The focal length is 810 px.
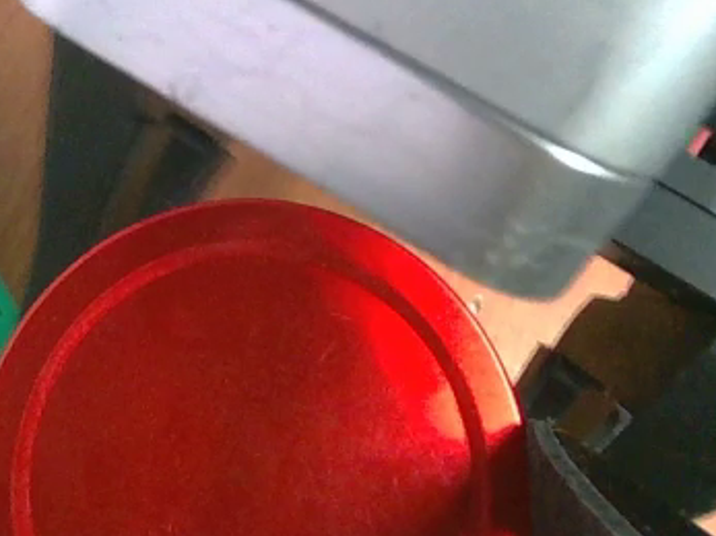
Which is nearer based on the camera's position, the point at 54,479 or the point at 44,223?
the point at 54,479

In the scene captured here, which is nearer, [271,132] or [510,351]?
[271,132]

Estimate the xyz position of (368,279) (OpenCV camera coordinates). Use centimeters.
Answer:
(0.1, 0.1, 9.4)

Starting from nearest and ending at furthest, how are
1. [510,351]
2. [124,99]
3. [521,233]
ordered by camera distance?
[521,233], [124,99], [510,351]

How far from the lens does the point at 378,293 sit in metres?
0.094

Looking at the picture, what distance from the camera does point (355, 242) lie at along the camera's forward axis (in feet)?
0.310

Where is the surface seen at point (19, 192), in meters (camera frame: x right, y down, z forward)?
(-0.092, -0.020, 0.210)

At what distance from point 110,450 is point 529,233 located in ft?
0.161

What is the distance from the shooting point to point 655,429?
110mm

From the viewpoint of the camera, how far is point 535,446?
9.3 cm

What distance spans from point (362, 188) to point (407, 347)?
0.023 metres

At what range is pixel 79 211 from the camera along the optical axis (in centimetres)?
11.6

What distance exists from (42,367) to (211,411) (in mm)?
19

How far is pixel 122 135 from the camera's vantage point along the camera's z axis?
109 millimetres

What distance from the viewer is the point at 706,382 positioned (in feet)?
0.344

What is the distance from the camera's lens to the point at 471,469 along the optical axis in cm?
9.4

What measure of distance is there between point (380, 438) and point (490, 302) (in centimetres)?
14.6

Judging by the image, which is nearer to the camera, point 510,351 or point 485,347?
point 485,347

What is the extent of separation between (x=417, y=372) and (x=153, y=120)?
5.1 centimetres

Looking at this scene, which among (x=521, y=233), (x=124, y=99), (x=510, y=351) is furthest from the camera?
(x=510, y=351)

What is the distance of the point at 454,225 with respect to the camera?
0.079 meters

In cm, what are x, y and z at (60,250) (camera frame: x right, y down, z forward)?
(-4.5, -0.3, 11.9)
